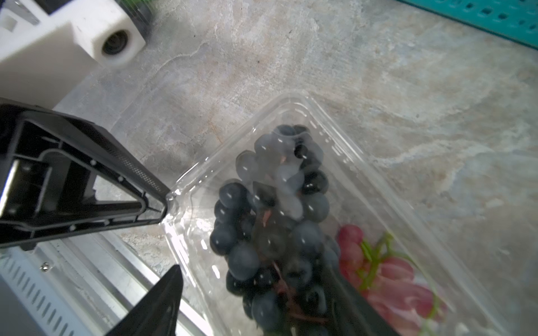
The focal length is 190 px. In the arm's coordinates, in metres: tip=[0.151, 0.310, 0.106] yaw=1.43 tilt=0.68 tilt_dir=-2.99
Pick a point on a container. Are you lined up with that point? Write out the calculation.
Container: pixel (469, 313)
Going straight down, the gripper lands at: (282, 241)
Gap right in the picture ≈ 0.149 m
Gap up in the picture ≈ -0.045 m
Picture right, in the arm's axes = (cos(yaw), sin(yaw)) = (cos(1.43), sin(1.43)) = (0.140, 0.990)
Picture up, in the arm's axes = (-sin(yaw), cos(yaw)) = (-0.990, 0.140)
Move = gap right × picture right + gap up × picture up = 0.149 × (0.140, 0.990) + (-0.045) × (-0.990, 0.140) = (0.065, 0.141) m
Goal = tip + move = (0.151, 0.310) + (0.065, 0.141) = (0.216, 0.451) m
Distance to move = √(0.065² + 0.141²) = 0.155 m
Lined up (within 0.02 m)? 0.155 ≥ 0.02, so no
